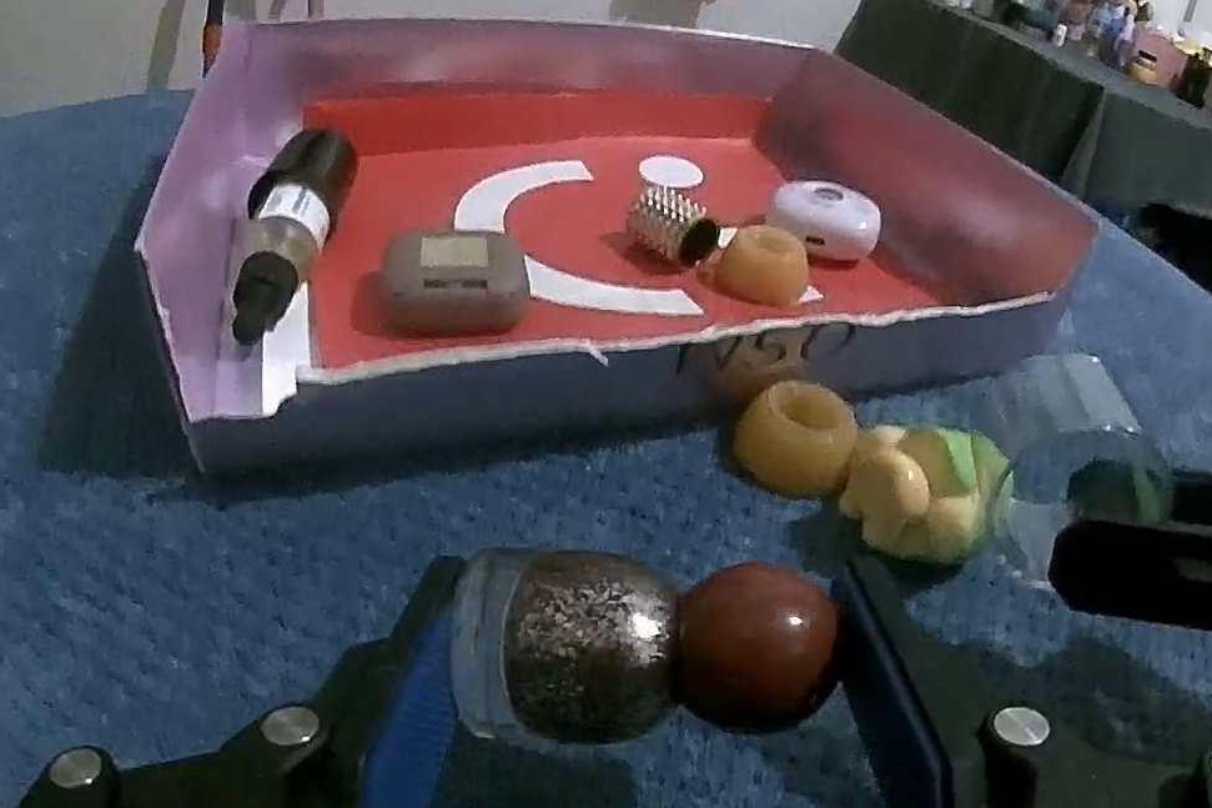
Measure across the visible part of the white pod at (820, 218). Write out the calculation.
Actual span ≈ 5.0 cm
Endpoints: (770, 202), (878, 238)
Span in the image = √((878 − 770)² + (238 − 202)²) = 114 px
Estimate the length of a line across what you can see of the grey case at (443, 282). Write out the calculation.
Actual span ≈ 4.8 cm
Endpoints: (378, 282), (528, 282)
Span in the image = 528 − 378 = 150 px
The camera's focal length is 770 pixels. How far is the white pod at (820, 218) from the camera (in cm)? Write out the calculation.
Distance from the camera = focal length × actual span / span in the image = 770 × 5.0 / 114 = 33.8 cm
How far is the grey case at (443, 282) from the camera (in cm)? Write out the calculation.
Distance from the camera = focal length × actual span / span in the image = 770 × 4.8 / 150 = 24.6 cm
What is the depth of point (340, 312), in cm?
24.3
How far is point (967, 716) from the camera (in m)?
0.08
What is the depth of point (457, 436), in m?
0.20
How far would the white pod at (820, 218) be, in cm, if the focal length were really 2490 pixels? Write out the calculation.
Distance from the camera = focal length × actual span / span in the image = 2490 × 5.0 / 114 = 109.2 cm
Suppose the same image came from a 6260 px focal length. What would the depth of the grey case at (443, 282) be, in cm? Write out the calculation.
Distance from the camera = focal length × actual span / span in the image = 6260 × 4.8 / 150 = 200.3 cm
